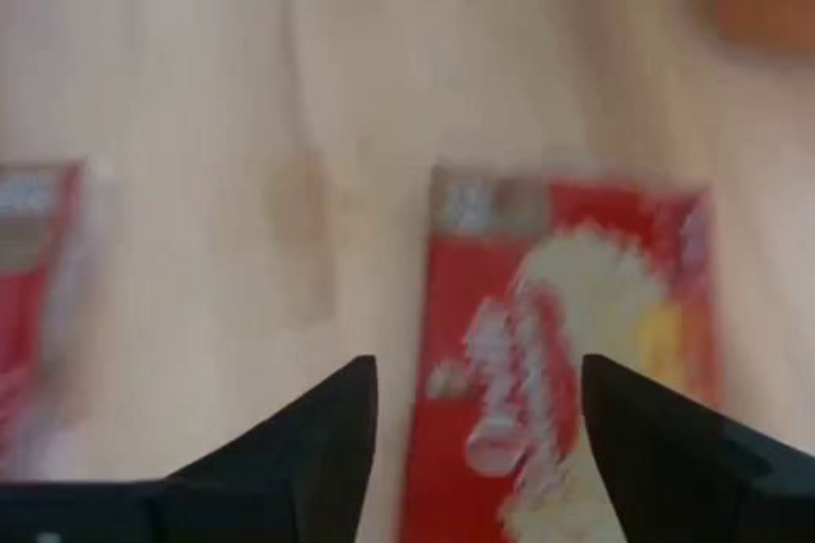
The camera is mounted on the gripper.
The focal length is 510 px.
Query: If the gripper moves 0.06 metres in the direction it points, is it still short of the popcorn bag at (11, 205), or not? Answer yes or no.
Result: Yes
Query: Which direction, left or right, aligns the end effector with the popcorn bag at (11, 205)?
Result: Left
